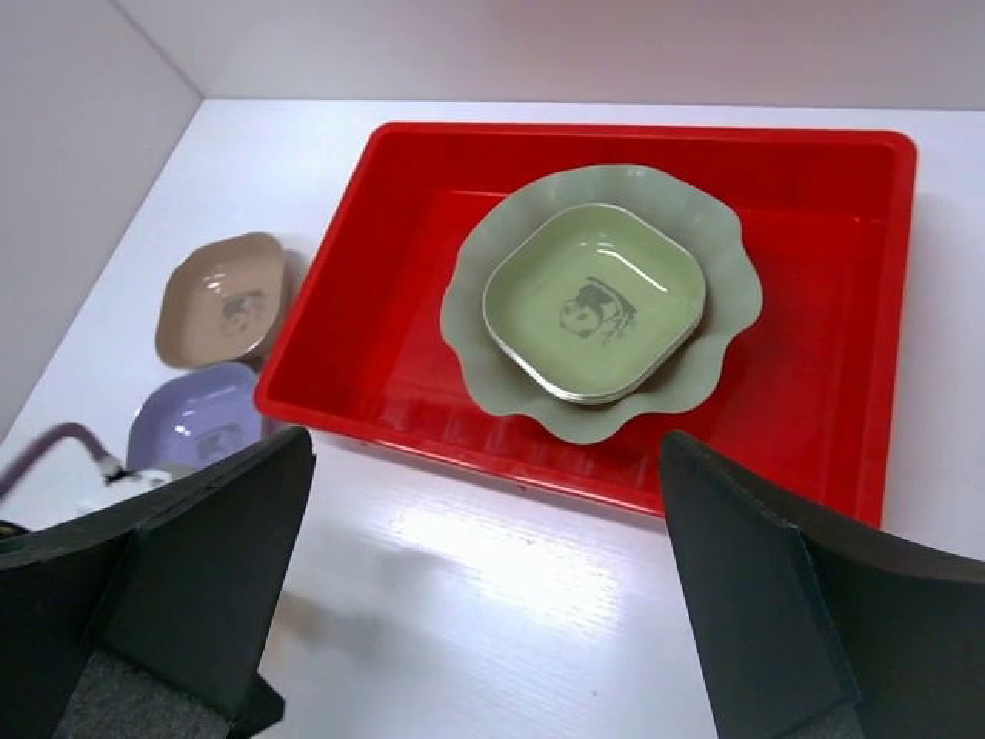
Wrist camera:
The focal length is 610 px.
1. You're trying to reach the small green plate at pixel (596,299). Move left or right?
right
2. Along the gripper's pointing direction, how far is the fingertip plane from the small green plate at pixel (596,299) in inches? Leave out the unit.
10.3
